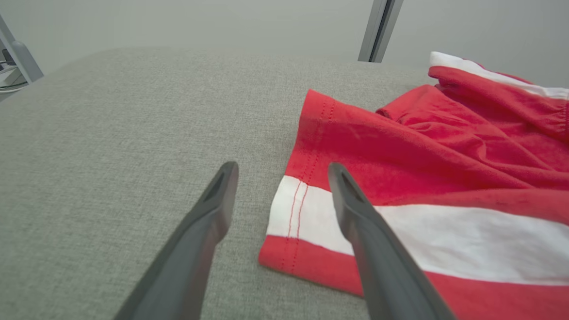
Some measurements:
the garment seen at (x=417, y=146) depth (from camera):
13.7 cm
the spot at (x=412, y=204) depth (from camera):
13.6 cm
the spot at (x=531, y=238) vs the spot at (x=212, y=152) farther:
the spot at (x=212, y=152)
